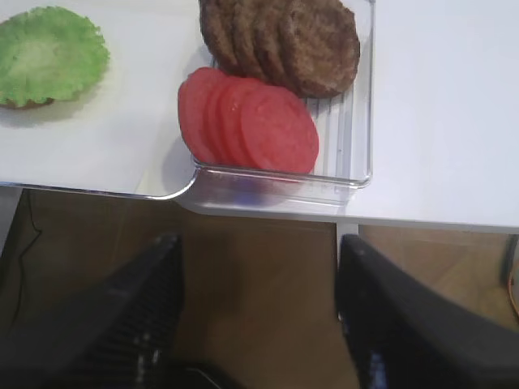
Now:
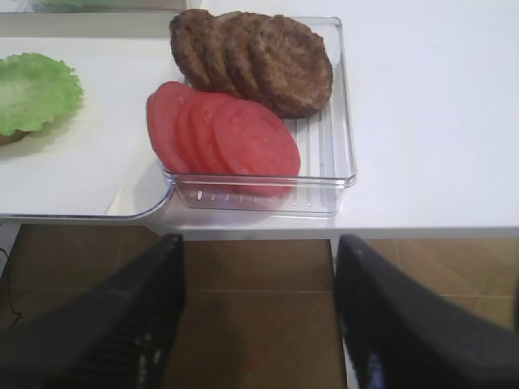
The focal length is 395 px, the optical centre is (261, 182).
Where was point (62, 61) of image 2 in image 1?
[86, 18]
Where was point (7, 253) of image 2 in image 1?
hidden
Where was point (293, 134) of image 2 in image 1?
[315, 117]
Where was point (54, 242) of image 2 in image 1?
hidden
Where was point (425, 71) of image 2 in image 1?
[454, 52]
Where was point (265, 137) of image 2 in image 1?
[288, 124]
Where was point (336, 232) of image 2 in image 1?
[344, 221]
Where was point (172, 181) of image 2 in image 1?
[198, 167]
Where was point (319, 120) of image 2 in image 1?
[340, 102]
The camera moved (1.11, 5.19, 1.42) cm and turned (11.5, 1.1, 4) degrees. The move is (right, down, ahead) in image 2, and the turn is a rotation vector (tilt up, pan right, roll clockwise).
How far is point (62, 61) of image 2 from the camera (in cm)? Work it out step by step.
In image 1: (86, 18)
Lens distortion: small
Without the rotation = (86, 18) rotated by (-11.5, -1.1, -4) degrees = (79, 116)
Disparity in y = 116 - 61 = 55 px
Pixels from centre = 116 - 182 = -66 px
Depth = (focal length * move down - pixels from centre * move ahead) / disparity = (395 * 5.19 - (-66) * 1.42) / 55 = (2050.05 - (-93.72)) / 55 = 2143.77 / 55 = 39.0 cm
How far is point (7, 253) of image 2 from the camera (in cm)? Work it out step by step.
In image 1: hidden, so can't triangulate
Depth ≈ 118.6 cm
